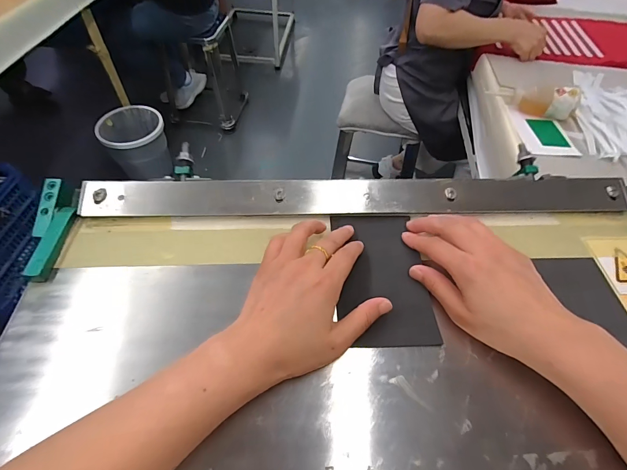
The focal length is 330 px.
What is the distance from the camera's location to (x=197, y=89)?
180.2 centimetres

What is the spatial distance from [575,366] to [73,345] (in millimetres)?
410

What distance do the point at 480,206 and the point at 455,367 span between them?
0.587ft

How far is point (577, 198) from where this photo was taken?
36.9 cm

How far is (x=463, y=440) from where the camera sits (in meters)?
0.239

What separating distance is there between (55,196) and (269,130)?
73.47 inches

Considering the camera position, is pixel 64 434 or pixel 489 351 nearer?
pixel 64 434

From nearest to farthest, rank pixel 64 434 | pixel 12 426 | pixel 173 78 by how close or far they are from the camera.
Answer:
1. pixel 64 434
2. pixel 12 426
3. pixel 173 78

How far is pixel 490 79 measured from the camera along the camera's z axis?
0.792 m

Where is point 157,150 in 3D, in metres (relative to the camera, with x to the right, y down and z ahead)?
(-0.714, -0.386, 1.530)

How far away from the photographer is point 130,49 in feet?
4.839

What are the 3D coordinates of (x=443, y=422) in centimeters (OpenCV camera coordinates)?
(9.6, 13.8, 24.6)

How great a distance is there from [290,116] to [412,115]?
135.1 centimetres

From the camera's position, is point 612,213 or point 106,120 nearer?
point 612,213

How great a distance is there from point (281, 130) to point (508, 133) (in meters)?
1.675

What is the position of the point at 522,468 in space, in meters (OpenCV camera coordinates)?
(0.144, 0.161, 0.230)

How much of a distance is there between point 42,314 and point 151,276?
0.373 feet

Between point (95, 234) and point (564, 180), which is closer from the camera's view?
point (95, 234)

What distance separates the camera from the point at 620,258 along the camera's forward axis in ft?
1.095

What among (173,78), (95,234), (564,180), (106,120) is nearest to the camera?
(95,234)

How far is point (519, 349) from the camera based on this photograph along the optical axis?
9.63 inches

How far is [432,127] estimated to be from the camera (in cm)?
101.4

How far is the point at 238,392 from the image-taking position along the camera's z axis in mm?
224
